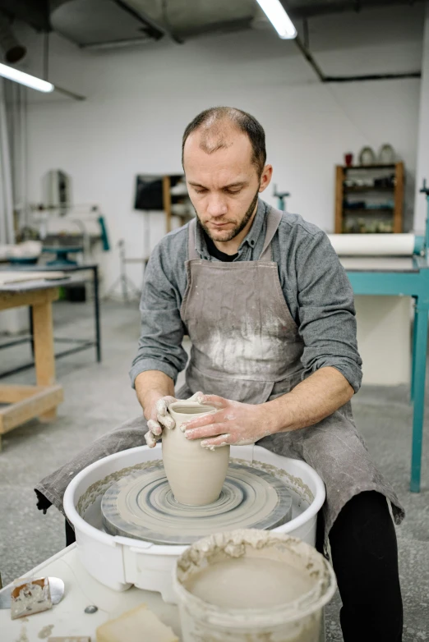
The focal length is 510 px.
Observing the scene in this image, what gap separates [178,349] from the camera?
135 centimetres

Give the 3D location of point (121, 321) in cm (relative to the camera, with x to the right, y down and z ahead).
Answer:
(-102, 0, 558)

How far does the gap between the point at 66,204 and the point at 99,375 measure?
15.4ft

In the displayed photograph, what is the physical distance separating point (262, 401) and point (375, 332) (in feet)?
5.03

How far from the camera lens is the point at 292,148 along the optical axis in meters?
6.31

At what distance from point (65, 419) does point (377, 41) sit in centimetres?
552

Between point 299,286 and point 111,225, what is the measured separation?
21.1 feet

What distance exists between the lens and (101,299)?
7363 millimetres

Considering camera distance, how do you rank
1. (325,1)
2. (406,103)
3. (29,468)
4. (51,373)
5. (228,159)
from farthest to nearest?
1. (406,103)
2. (325,1)
3. (51,373)
4. (29,468)
5. (228,159)

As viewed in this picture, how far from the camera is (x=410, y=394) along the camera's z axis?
9.53ft

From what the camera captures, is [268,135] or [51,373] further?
[268,135]

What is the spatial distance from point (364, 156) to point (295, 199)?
0.97 m

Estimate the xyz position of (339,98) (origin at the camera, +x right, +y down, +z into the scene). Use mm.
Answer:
(1471, -2627, 6055)

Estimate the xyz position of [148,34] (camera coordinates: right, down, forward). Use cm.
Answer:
(-79, -340, 608)

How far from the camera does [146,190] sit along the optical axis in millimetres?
6871

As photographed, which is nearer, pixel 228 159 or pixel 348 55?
pixel 228 159

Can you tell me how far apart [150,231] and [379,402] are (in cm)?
492

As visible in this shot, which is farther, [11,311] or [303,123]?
[303,123]

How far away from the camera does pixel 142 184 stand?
6879mm

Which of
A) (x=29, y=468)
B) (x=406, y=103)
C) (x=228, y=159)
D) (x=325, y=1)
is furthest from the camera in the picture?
(x=406, y=103)

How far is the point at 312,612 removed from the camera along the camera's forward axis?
0.56m

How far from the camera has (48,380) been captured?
274cm

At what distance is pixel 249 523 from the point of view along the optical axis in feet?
2.84
